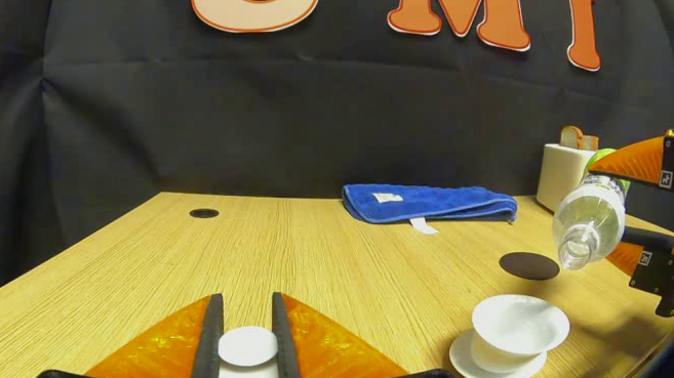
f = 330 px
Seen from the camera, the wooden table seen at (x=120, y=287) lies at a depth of 28.2 cm.
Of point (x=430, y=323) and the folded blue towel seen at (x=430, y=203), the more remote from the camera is the folded blue towel seen at (x=430, y=203).
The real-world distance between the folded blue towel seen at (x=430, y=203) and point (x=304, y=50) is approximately 42.6 cm.
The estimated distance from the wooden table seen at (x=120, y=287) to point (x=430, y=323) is 32.7 cm.
